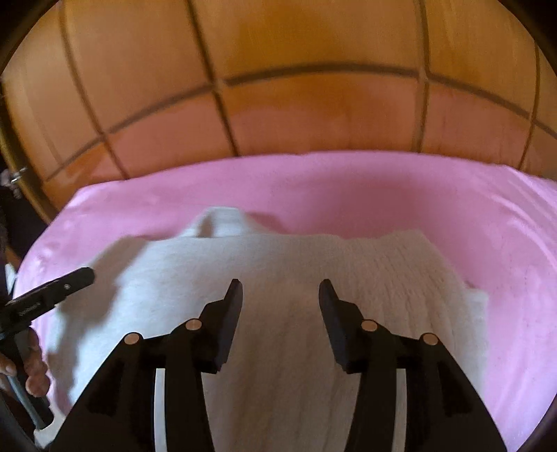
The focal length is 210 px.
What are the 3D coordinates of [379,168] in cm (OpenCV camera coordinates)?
(16.2, -10.3, 30.7)

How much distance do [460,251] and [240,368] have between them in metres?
0.25

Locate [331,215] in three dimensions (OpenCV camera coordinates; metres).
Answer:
(0.064, -0.021, 0.257)

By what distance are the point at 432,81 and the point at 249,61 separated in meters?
0.32

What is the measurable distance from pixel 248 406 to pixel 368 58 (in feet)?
1.49

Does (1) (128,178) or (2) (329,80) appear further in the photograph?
(1) (128,178)

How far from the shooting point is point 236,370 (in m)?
0.13

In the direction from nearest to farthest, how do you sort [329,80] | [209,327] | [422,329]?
[209,327] → [422,329] → [329,80]

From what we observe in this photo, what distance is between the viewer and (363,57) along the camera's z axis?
239 mm

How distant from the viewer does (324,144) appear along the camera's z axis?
0.39 metres

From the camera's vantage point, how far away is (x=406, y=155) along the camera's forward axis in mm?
322

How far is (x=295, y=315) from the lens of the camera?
0.515ft

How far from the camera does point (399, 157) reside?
320 mm

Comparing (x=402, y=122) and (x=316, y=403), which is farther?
(x=402, y=122)

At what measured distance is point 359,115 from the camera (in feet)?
1.07

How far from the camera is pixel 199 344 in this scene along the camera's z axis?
71 millimetres

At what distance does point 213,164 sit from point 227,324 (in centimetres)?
38.0

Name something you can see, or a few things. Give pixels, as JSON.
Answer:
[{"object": "collar", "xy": [223, 223]}]
